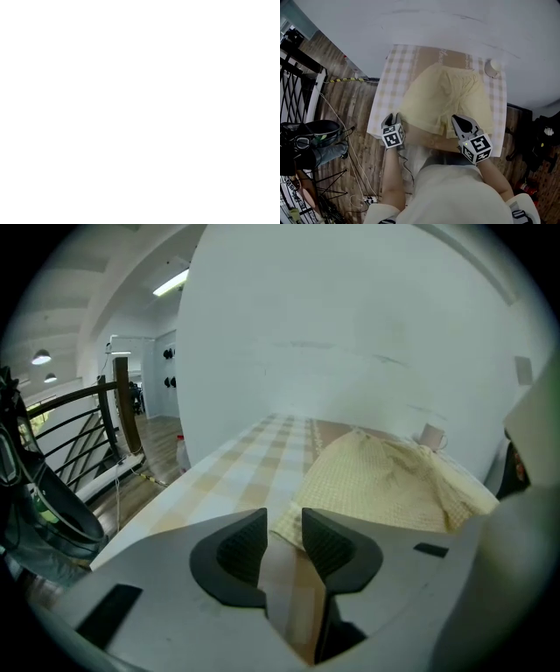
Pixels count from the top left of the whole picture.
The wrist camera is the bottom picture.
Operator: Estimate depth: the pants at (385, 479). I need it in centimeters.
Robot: 18.3
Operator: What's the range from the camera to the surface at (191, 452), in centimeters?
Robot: 75.6
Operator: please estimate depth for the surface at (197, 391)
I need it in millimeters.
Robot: 573
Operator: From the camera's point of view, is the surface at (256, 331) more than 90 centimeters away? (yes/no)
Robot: no
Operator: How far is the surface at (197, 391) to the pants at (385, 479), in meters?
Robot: 0.787
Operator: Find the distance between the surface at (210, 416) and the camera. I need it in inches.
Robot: 24.2
